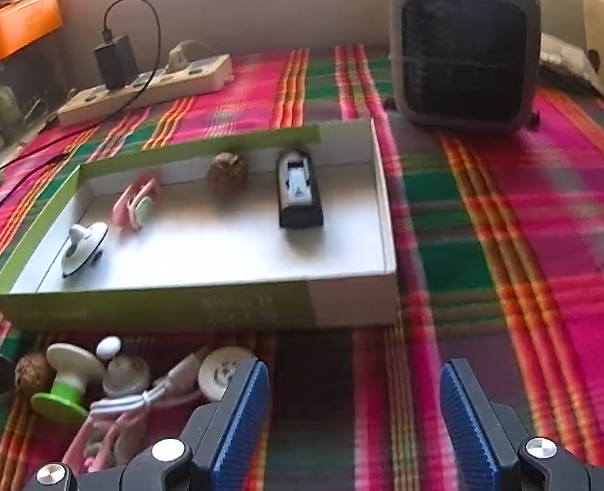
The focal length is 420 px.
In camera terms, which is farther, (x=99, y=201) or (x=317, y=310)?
(x=99, y=201)

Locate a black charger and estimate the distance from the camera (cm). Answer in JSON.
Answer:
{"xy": [114, 62], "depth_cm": 47.6}

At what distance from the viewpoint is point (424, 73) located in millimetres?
292

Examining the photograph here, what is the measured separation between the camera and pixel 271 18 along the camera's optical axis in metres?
0.56

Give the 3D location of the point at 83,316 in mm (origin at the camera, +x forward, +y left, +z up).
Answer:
(203, 120, -37)

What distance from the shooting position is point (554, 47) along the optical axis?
37.5cm

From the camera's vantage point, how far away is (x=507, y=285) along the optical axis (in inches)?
7.76

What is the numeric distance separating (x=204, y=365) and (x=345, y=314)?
6.7 cm

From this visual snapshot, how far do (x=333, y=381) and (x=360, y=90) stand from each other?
328 mm

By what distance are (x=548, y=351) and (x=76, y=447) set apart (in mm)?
219

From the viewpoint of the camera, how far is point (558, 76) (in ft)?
1.35

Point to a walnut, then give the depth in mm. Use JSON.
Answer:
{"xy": [228, 173], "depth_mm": 277}

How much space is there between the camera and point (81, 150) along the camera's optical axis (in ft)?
1.40

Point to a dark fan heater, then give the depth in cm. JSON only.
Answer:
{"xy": [465, 53], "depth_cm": 26.8}

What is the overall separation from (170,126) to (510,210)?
33.8 cm

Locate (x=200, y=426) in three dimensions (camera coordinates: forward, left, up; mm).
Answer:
(87, 24, -41)

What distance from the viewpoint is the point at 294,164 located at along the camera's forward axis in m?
0.27

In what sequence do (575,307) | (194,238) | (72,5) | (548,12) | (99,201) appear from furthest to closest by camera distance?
(72,5), (548,12), (99,201), (194,238), (575,307)

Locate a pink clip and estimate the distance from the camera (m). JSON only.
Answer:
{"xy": [137, 202], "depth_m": 0.280}

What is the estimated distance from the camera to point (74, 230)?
25.2 cm

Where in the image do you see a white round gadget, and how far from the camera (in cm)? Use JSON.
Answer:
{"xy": [82, 249], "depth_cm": 24.8}

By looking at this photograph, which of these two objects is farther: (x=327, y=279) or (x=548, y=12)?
(x=548, y=12)
